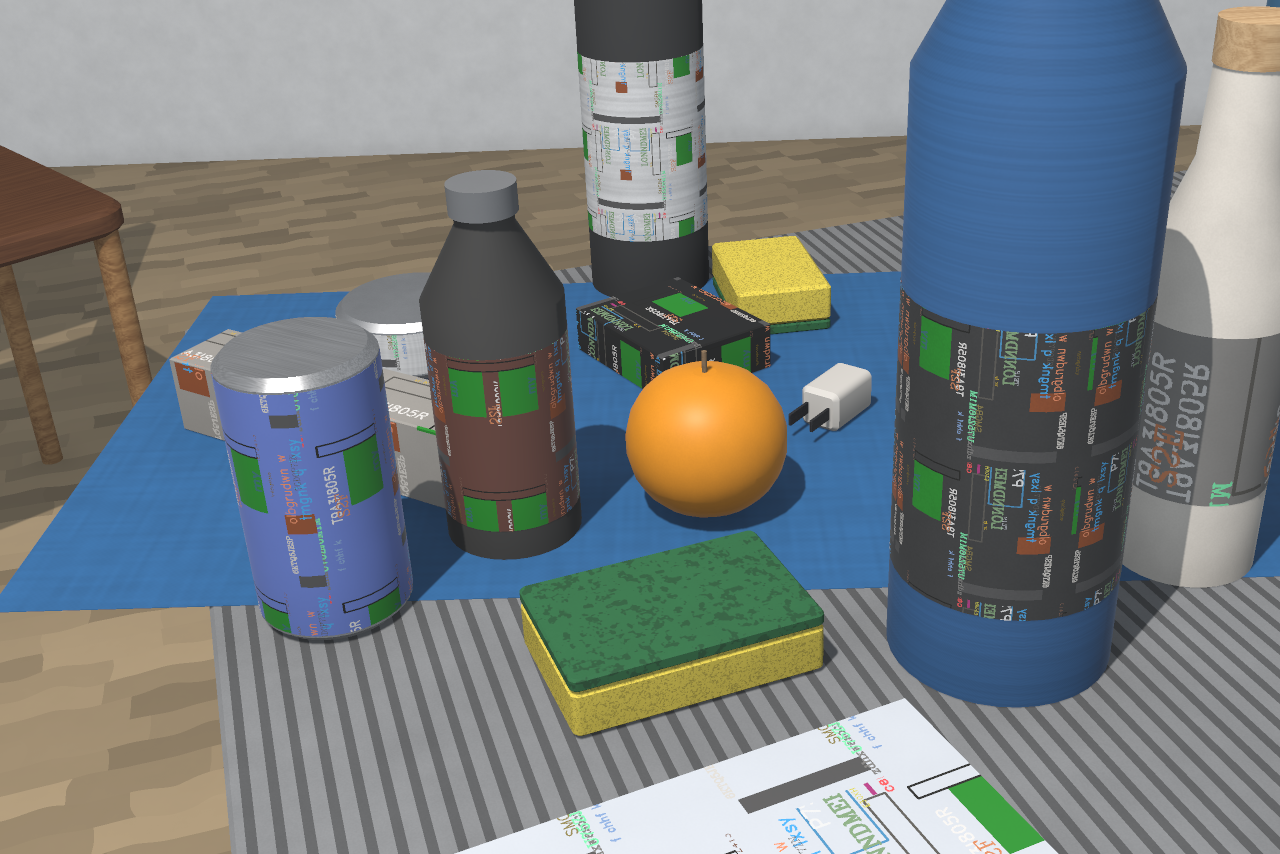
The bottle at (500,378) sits 61.0 cm from the camera.
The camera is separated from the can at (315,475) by 56.4 cm.
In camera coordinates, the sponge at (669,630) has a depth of 55.3 cm.
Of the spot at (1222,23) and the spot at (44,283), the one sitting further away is the spot at (44,283).
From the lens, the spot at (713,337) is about 78.9 cm away.
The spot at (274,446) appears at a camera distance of 55.7 cm.
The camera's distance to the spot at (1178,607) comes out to 59.8 cm.
